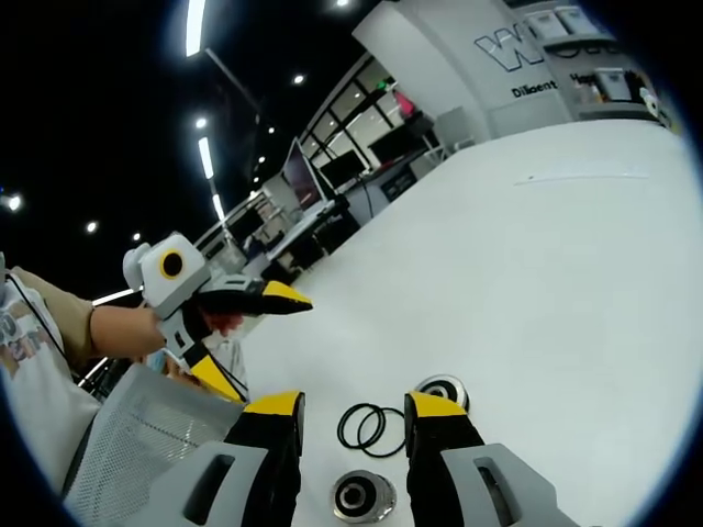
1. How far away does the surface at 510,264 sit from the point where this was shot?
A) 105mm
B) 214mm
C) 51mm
B) 214mm
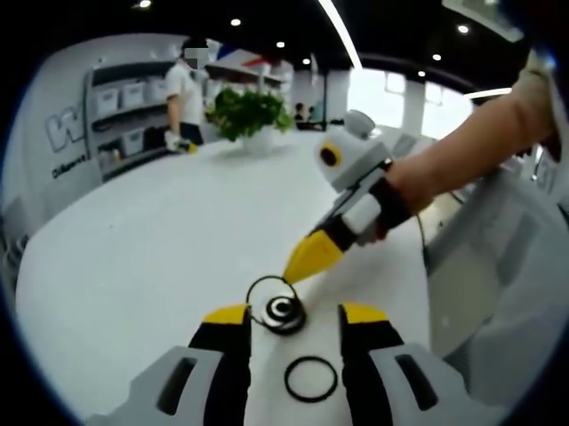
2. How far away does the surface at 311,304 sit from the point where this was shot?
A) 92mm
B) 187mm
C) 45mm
B) 187mm
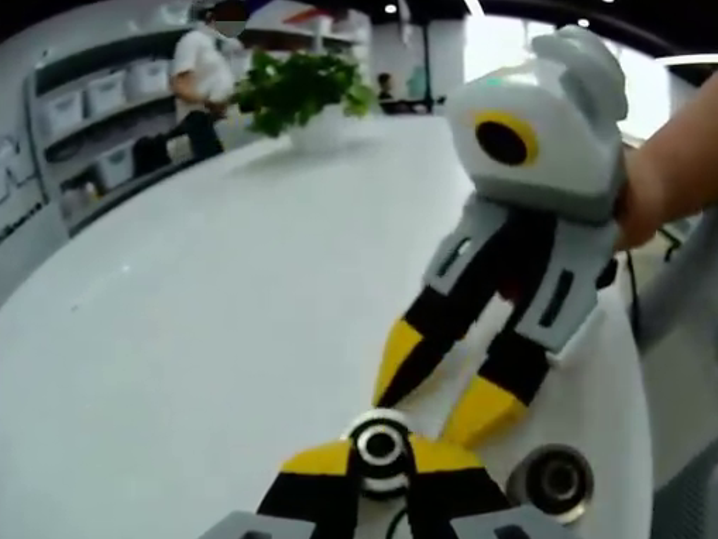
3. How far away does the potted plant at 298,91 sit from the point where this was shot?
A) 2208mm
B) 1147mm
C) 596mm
C) 596mm
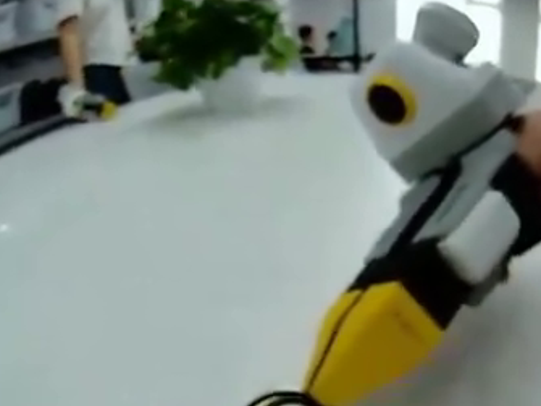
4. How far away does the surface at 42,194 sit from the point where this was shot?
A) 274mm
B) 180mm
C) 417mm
C) 417mm
